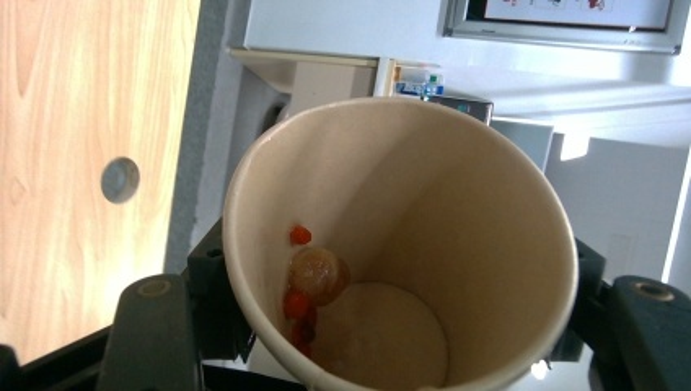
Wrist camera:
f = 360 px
> Compute the depth of pixel [665, 250] in camera coordinates. Round it. Don't use digits.
Two hundred five centimetres.
> Compute the depth of pixel [198, 126] in camera coordinates. Round it. Don't use digits.
One hundred forty-three centimetres.
> Compute the depth of the cup at [457, 202] in camera coordinates. Round it. Don't use digits.
Eleven centimetres.
> Compute the depth of pixel [621, 243] in camera coordinates. Round it. Don't use digits.
Two hundred twelve centimetres.
> Compute the depth of pixel [61, 194] in camera coordinates. Round it. Don't use digits.
Thirty-one centimetres.
> Compute the depth of pixel [584, 160] in camera coordinates. Round it. Don't use digits.
Two hundred twelve centimetres.
> Along the optical axis, what's the offset from pixel [654, 57] to pixel [237, 153]? Round it. Don't use digits.
Fifty-four centimetres.
> Estimate, in the real 3D scene, the distance from the cup at [457, 202] to pixel [654, 57]. Round it. Don't use digits.
One hundred sixty-one centimetres.
